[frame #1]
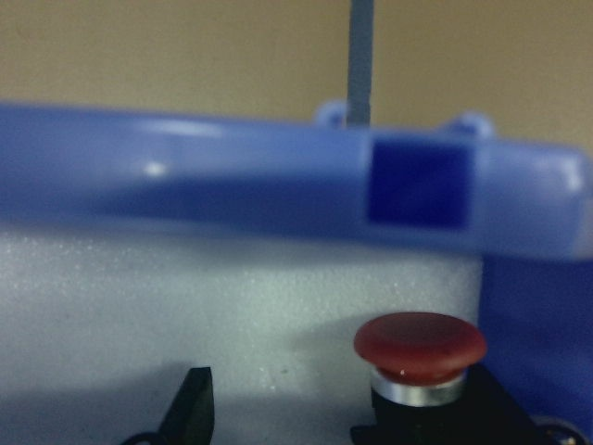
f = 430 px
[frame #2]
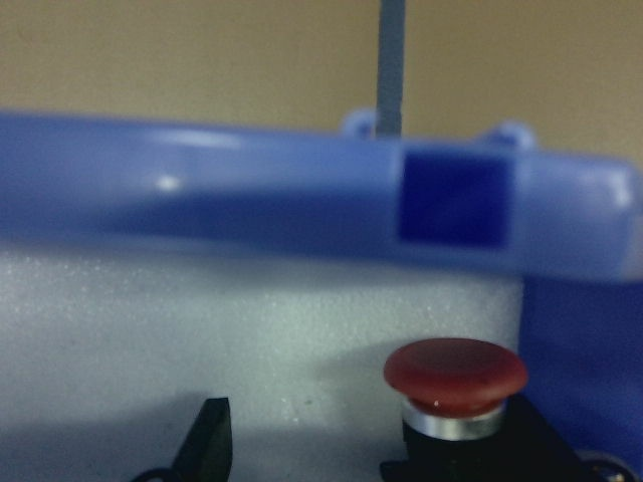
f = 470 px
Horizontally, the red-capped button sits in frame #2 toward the right.
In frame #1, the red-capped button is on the right.
